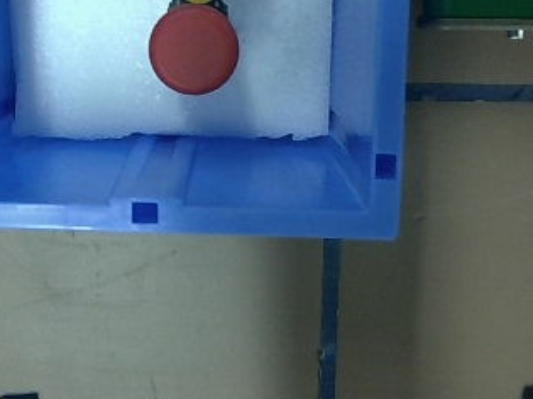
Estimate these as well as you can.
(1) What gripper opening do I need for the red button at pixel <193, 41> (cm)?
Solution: 4 centimetres
